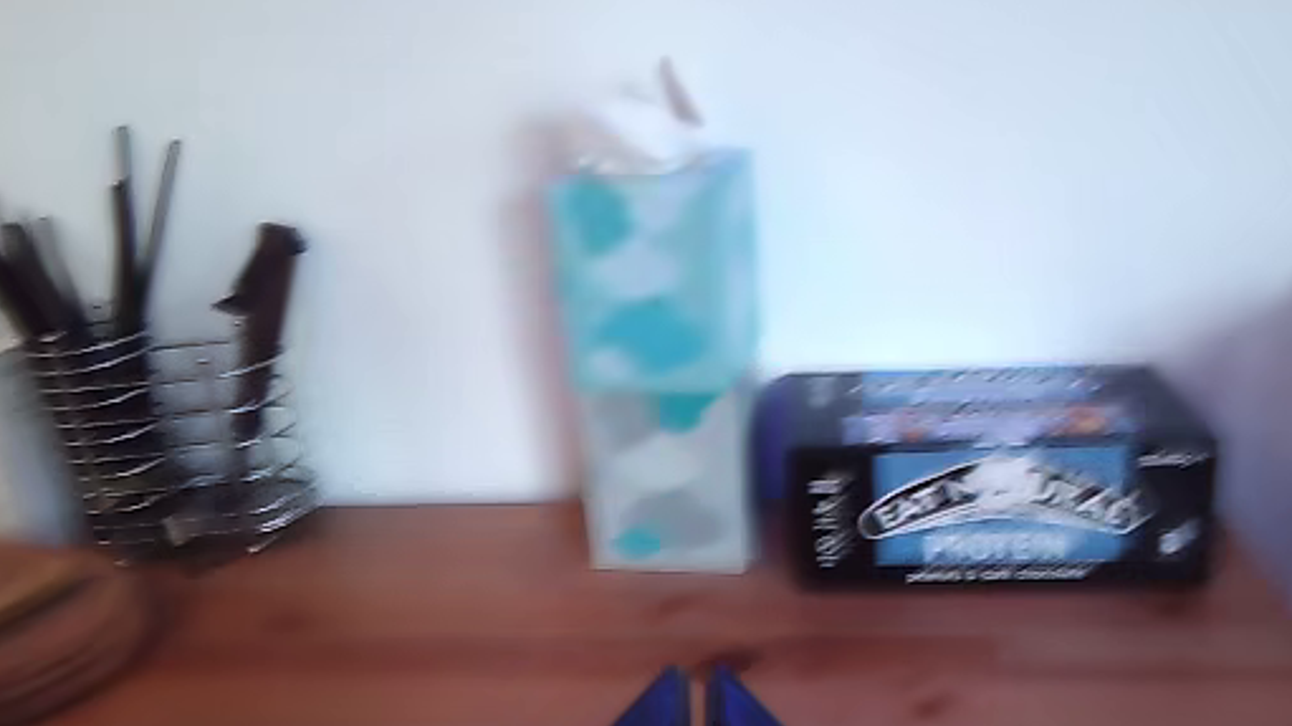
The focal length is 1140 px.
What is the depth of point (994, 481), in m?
0.636
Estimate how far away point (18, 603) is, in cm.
63.9
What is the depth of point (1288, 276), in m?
0.712
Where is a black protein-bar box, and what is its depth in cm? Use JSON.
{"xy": [1040, 471], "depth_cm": 63.1}
